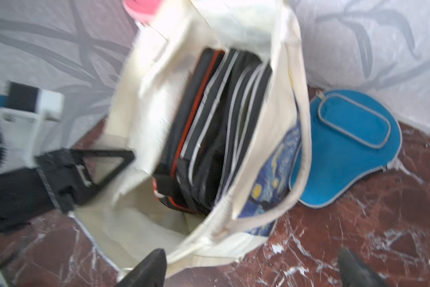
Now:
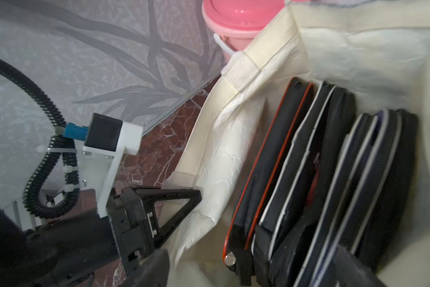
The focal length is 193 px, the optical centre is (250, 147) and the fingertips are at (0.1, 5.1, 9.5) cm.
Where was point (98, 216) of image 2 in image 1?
[26, 168]
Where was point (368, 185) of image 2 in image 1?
[255, 106]
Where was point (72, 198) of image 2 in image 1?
out of view
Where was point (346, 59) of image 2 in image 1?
[233, 22]
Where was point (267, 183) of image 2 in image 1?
[185, 127]
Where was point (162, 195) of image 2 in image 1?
[92, 152]
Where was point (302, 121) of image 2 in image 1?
[213, 78]
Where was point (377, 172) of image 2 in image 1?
[260, 96]
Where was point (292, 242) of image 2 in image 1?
[205, 163]
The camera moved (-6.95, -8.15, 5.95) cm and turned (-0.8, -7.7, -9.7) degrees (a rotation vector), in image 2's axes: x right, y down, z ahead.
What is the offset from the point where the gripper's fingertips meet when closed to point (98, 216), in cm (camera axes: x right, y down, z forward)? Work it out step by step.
In image 1: (26, 168)
Lens distortion: small
Corrected for the turn = (26, 168) rotated by (0.8, 7.7, 9.7) degrees = (79, 132)
Parallax in y = 132 - 216 = -84 px
Pixels from centre = 132 - 147 = -15 px
Depth = (focal length × move down - pixels from centre × move ahead) / parallax = (193 × (-8.15) - (-15) × 5.95) / (-84) = (-1572.95 - (-89.25)) / (-84) = -1483.7 / (-84) = 17.7 cm
Right of the camera ≈ -14.1 cm
Down from the camera ≈ 5.8 cm
Offset = (right, down, depth) - fingertips = (-14.1, 5.8, 17.7) - (0.1, 5.1, 9.5) = (-14.2, 0.7, 8.2) cm
Between the fingers? no
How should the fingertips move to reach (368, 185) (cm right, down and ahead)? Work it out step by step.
In image 1: (255, 106)
Lens distortion: small
Corrected for the turn = (255, 106) rotated by (0.8, 7.7, 9.7) degrees = (288, 106)
Parallax in x = 288 - 368 = -80 px
Pixels from centre = 288 - 250 = 38 px
Depth = (focal length × move right - pixels from centre × move ahead) / parallax = (193 × (-6.95) - 38 × 5.95) / (-80) = (-1341.35 - 226.1) / (-80) = -1567.45 / (-80) = 19.6 cm
Right of the camera ≈ 12.1 cm
Down from the camera ≈ 3.6 cm
Offset = (right, down, depth) - fingertips = (12.1, 3.6, 19.6) - (0.1, 5.1, 9.5) = (12.0, -1.5, 10.1) cm
Between the fingers? no
